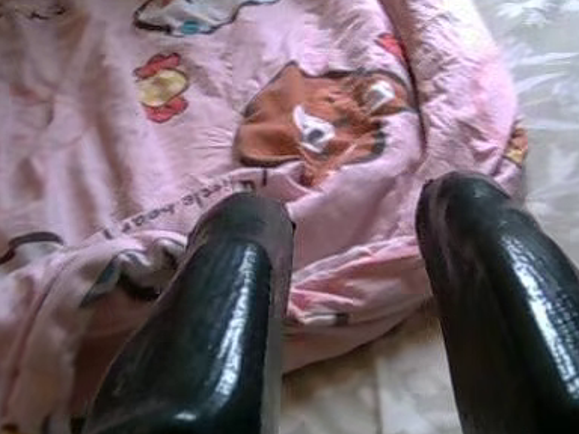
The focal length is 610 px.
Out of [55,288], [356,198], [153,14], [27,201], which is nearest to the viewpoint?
[55,288]

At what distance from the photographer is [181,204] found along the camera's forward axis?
0.499 metres

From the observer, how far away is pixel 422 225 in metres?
0.100

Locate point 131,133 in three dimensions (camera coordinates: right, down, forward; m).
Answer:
(-0.160, -0.086, 0.632)

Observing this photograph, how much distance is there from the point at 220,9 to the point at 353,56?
0.232 metres

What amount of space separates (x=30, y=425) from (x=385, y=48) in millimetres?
474

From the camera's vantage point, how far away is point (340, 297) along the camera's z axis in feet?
1.399

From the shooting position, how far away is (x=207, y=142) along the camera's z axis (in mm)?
614

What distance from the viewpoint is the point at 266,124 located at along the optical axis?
23.67 inches

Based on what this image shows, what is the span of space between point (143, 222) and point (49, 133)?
0.785 feet

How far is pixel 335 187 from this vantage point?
48.5 cm

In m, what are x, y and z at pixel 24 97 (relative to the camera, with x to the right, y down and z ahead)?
(-0.306, -0.140, 0.727)

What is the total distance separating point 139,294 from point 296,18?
0.464 metres

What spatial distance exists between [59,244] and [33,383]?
6.78 inches

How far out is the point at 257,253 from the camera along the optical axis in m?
0.072

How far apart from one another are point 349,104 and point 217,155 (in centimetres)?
14.0

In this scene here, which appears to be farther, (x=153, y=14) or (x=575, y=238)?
(x=153, y=14)

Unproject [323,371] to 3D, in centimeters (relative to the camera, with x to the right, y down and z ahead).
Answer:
(2.4, 10.9, 43.0)

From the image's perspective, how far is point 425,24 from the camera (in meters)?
0.616

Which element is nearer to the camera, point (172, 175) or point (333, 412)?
point (333, 412)

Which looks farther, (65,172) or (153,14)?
(153,14)

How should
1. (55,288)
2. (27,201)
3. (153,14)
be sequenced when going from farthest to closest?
(153,14)
(27,201)
(55,288)

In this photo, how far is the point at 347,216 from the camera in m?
0.476
